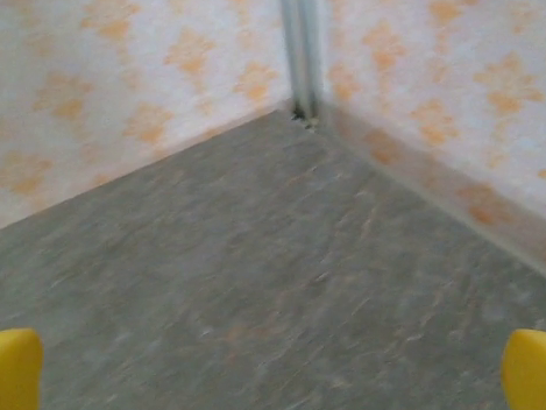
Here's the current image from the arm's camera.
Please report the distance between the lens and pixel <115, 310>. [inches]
Roughly 14.3 inches.
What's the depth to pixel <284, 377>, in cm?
The camera is 30.0 centimeters from pixel <284, 377>.
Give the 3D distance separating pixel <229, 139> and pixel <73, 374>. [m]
About 0.307 meters, straight-line.
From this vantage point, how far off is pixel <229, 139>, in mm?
Depth: 541 millimeters.
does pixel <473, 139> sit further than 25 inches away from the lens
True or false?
false
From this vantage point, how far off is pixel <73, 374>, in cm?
I'd estimate 32.2 centimeters.
